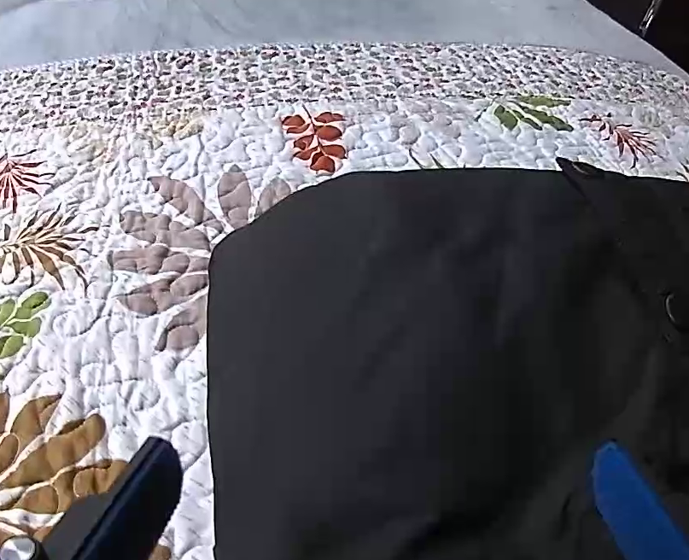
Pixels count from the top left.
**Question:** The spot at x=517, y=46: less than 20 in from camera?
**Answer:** No

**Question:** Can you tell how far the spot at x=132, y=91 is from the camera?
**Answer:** 19.6 in

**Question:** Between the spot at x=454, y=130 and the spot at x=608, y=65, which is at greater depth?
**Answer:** The spot at x=608, y=65

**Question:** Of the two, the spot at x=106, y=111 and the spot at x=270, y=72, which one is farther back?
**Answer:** The spot at x=270, y=72

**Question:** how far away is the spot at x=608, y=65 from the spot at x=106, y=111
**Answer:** 26.2 in

